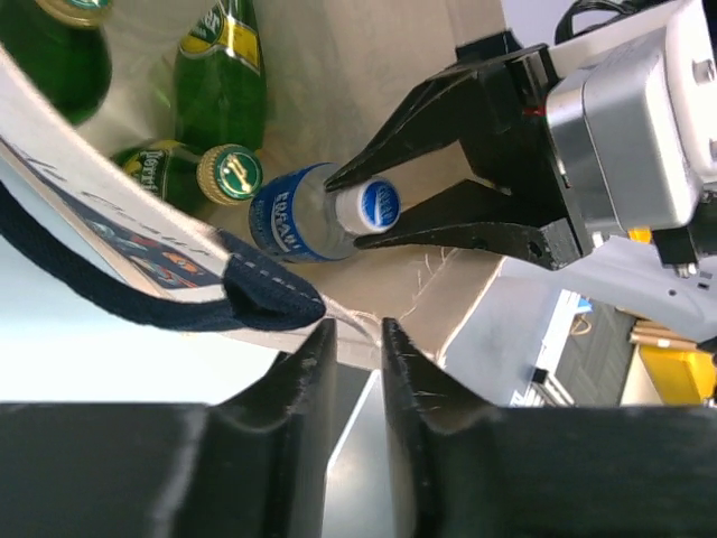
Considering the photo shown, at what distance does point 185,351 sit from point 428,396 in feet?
1.114

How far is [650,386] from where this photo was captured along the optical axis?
3.404m

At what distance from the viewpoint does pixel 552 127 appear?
151mm

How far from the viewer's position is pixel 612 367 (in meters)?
3.035

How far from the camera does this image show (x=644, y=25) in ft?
0.530

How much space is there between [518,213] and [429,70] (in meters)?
0.098

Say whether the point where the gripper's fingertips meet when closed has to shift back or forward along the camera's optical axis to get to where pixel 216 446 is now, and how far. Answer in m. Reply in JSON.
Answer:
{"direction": "back", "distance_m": 0.110}

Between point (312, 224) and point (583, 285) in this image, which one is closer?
point (312, 224)

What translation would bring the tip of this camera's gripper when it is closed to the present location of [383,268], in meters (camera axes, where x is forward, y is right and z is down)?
(0.106, 0.014, -0.020)

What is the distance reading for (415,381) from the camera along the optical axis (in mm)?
89

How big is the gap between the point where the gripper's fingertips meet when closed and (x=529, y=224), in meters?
0.086

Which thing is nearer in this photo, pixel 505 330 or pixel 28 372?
pixel 28 372

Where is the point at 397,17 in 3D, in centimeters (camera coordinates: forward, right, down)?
(22.9, 1.8, -13.5)

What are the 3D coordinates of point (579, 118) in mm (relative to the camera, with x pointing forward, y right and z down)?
(141, 71, -50)

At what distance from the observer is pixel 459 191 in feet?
0.749

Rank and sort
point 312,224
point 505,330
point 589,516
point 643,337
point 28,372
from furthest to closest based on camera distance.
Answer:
point 643,337 → point 505,330 → point 28,372 → point 312,224 → point 589,516

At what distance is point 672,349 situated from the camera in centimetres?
305.6

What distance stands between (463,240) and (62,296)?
28.4cm

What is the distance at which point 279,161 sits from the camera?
0.350 m

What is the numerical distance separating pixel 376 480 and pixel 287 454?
0.537 meters

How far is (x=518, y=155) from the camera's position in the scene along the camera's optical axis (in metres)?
0.187

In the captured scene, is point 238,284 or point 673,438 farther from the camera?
point 238,284

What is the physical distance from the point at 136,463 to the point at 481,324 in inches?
26.77

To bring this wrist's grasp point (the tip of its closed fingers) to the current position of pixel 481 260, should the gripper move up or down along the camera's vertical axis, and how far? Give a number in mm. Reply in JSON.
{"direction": "up", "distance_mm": 24}

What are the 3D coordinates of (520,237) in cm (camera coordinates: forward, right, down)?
(18.7, 6.8, -1.5)

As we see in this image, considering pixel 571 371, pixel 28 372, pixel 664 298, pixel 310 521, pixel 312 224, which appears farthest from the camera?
pixel 571 371

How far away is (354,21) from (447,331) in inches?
7.07
